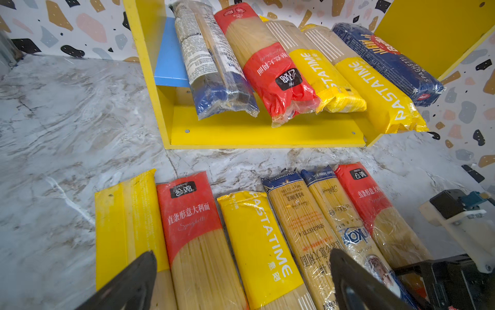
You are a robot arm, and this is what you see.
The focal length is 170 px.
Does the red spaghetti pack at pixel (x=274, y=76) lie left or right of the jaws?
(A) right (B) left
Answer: A
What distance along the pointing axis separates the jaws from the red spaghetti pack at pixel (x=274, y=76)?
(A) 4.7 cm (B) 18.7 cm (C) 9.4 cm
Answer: B
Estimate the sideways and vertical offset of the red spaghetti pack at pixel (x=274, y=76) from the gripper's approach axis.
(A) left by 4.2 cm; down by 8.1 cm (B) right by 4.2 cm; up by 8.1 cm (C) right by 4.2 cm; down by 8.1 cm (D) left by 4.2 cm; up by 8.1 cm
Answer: B
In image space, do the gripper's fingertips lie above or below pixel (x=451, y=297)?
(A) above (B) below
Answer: A
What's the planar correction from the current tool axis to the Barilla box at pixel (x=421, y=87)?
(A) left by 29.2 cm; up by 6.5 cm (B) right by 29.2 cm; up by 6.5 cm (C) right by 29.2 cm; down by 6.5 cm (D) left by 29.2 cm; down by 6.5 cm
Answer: B
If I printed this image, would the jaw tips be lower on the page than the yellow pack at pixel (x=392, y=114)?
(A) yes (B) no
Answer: A
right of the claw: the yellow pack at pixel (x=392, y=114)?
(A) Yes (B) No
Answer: A
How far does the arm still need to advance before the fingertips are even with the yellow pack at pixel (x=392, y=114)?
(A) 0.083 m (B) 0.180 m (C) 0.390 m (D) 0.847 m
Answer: B
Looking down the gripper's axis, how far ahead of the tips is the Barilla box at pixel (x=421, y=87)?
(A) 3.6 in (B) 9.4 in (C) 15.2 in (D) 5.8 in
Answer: B
